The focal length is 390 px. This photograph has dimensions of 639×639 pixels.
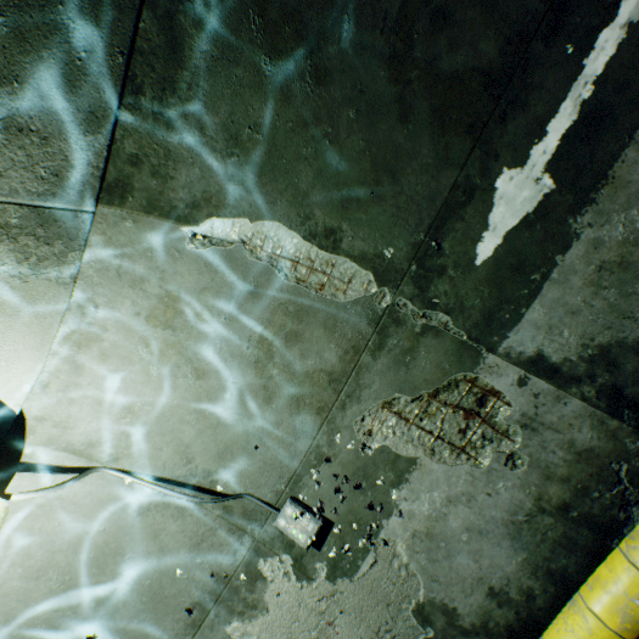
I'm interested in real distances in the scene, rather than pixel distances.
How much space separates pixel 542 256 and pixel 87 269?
3.26 m

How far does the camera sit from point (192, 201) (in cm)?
272

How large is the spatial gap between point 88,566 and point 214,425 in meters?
1.56

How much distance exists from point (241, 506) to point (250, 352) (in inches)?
62.1

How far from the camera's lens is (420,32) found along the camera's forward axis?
2.80 meters

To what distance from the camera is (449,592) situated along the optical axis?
3.46m

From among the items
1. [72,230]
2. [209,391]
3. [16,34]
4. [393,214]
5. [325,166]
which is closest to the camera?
[16,34]

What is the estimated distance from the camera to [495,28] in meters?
2.83

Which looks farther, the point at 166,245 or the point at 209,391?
the point at 209,391

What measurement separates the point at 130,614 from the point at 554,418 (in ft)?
13.3

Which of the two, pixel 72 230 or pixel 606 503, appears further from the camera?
pixel 606 503

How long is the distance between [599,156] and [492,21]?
120 centimetres

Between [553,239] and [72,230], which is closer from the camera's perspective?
[72,230]

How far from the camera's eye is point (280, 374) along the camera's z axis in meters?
3.61

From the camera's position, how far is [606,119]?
282 centimetres

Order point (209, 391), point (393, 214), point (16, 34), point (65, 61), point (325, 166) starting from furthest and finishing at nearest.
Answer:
point (209, 391) > point (393, 214) > point (325, 166) > point (65, 61) > point (16, 34)

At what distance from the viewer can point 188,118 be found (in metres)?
2.44

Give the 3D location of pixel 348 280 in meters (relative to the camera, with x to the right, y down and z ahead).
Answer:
(0.25, -0.33, 3.40)

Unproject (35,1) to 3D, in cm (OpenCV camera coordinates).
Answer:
(-112, -125, 154)

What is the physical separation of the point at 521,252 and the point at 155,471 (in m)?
3.61

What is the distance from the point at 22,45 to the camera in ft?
5.14

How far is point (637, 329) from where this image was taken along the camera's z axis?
9.66ft

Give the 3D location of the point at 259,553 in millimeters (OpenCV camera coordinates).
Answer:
(-590, 2291, 3707)
